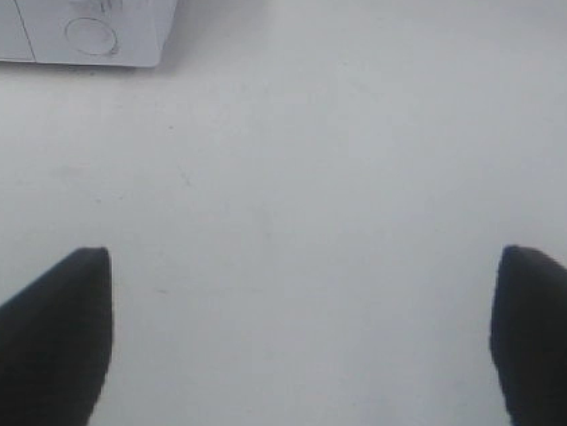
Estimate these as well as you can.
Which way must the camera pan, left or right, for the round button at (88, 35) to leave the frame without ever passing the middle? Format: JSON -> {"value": "right"}
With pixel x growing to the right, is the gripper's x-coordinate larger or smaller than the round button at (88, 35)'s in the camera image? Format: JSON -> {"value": "larger"}
